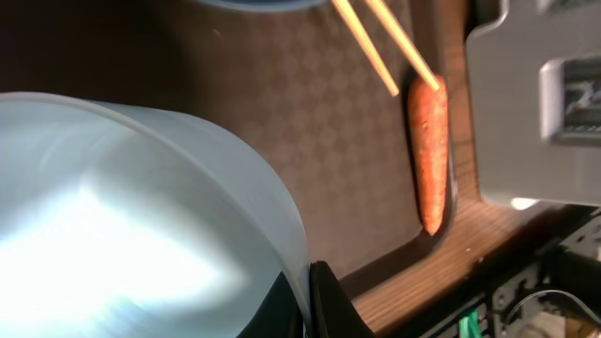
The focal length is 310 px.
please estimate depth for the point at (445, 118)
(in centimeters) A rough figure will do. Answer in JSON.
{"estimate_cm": 23}
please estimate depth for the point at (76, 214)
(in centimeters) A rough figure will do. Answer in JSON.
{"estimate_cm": 12}
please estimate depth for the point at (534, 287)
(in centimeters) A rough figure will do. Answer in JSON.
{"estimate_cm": 32}
